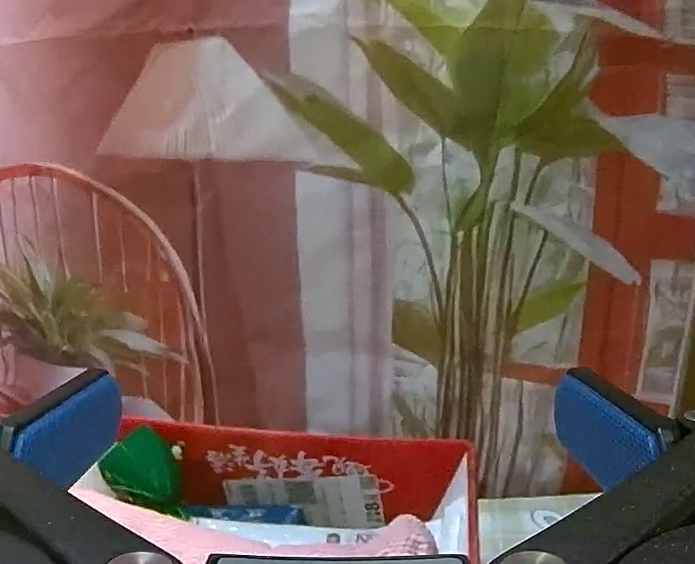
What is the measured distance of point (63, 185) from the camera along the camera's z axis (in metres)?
0.70

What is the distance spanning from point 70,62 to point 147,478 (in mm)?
441

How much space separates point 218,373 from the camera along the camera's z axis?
732 millimetres

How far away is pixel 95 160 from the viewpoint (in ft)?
2.22

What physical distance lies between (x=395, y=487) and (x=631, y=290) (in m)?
0.28

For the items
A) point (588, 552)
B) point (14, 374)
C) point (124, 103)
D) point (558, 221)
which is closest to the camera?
point (588, 552)

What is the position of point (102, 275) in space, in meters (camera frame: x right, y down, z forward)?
(-0.276, -0.004, 0.722)

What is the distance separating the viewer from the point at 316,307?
67.4 cm

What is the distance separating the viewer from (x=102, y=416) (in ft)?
0.38

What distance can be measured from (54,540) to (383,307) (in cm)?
59.8

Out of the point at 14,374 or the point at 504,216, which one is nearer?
the point at 504,216

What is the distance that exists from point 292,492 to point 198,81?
0.39m

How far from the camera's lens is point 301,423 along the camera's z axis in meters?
0.73

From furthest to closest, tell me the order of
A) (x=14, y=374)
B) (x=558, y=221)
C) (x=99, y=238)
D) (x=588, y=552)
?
(x=14, y=374) > (x=99, y=238) > (x=558, y=221) > (x=588, y=552)

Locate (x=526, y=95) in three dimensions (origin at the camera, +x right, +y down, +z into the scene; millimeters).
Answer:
(157, -161, 553)

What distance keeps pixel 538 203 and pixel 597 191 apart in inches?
2.15

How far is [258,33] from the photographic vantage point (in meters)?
0.59

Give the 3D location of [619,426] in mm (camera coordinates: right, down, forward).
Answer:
(43, 24, 99)

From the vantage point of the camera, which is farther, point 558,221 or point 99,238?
point 99,238

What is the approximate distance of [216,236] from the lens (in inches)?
26.43

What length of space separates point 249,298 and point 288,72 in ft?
0.77

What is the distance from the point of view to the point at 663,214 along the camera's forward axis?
558 mm

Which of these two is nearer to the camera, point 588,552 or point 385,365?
point 588,552
